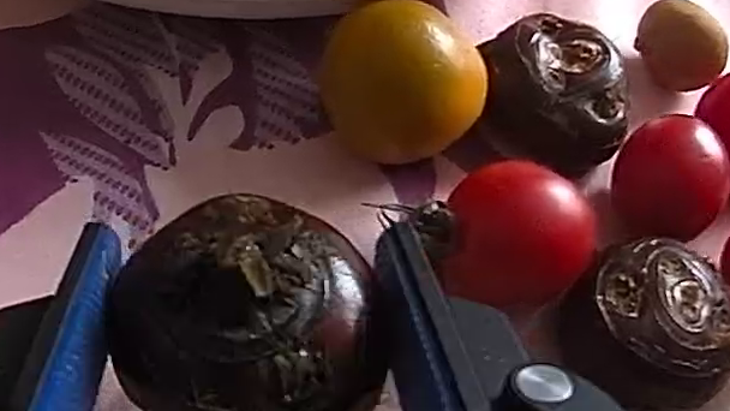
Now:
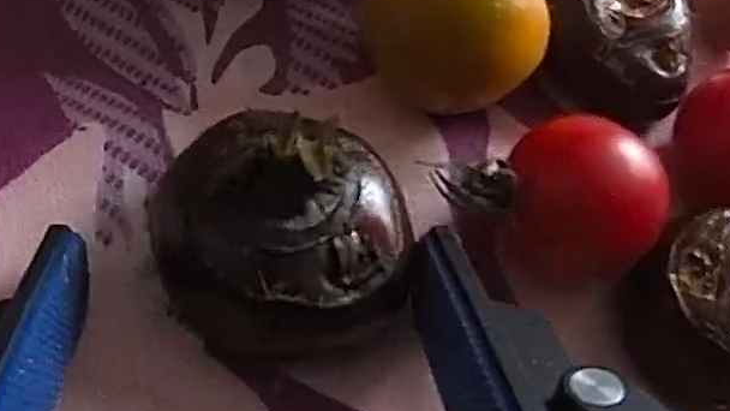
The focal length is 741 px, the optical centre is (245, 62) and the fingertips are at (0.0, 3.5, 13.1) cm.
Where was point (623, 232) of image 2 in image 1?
[554, 263]
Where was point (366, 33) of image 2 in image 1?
[325, 94]
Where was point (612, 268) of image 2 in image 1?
[544, 294]
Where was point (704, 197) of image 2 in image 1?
[636, 230]
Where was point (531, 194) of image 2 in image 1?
[467, 233]
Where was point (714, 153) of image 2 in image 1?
[649, 192]
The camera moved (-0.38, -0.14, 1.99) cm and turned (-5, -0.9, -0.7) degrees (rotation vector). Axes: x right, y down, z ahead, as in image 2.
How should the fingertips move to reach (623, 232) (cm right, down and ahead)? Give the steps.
In image 1: (554, 263)
Lens distortion: too large to triangulate
Depth ≈ 11.1 cm
Right of the camera ≈ 6.4 cm
Down from the camera ≈ 2.9 cm
From the fingertips = (right, down, depth) - fingertips = (6.4, 2.9, 11.1) - (0.0, 3.5, 13.1) = (6.4, -0.6, -2.0) cm
If I closed now, would that point be between the fingertips? no
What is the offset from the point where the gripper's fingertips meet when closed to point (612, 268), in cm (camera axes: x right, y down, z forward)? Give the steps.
In image 1: (544, 294)
Lens distortion: too large to triangulate
Depth ≈ 11.2 cm
Right of the camera ≈ 6.3 cm
Down from the camera ≈ 3.5 cm
From the fingertips = (right, down, depth) - fingertips = (6.3, 3.5, 11.2) - (0.0, 3.5, 13.1) = (6.3, 0.0, -1.9) cm
If I closed now, would that point be between the fingertips? no
